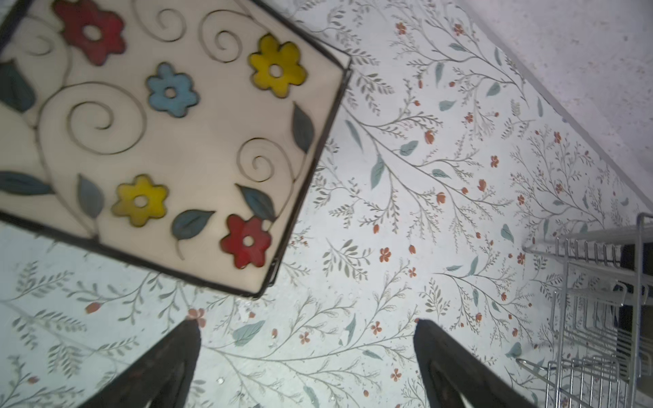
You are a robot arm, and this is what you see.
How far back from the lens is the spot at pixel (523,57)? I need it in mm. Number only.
349

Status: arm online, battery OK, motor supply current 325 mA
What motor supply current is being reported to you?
325 mA

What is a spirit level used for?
It is used to check whether a surface is perfectly horizontal or vertical.

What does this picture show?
It shows a flat, cream-coloured item with dark edges and a flower design lying on a floral-patterned surface, with a wire rack off to the right.

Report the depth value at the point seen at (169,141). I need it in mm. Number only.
177

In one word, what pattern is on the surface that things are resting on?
Floral

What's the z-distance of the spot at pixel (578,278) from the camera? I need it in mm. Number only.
377

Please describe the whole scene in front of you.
I'm looking down at a pale surface printed with thin branches, leaves and small orange flowers. At the upper left lies a flat, cream-coloured item with dark edges, decorated with red, yellow and blue flowers, grey-green leaves and swirls. Part of a wire rack is at the right, and two dark, blurry gripper fingers show along the bottom.

